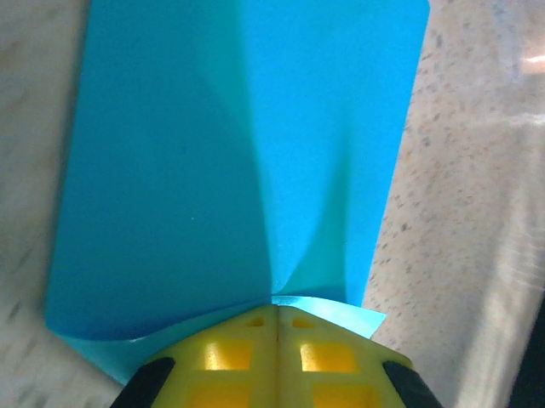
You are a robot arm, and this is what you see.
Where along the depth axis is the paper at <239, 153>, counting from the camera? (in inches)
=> approximately 3.0 inches
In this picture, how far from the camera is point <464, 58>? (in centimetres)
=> approximately 14.6 centimetres
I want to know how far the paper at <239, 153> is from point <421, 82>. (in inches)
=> approximately 3.5 inches
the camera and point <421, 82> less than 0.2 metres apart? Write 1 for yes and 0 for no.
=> 1
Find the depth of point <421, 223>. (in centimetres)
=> approximately 15.1 centimetres
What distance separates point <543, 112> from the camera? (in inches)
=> approximately 10.6 inches
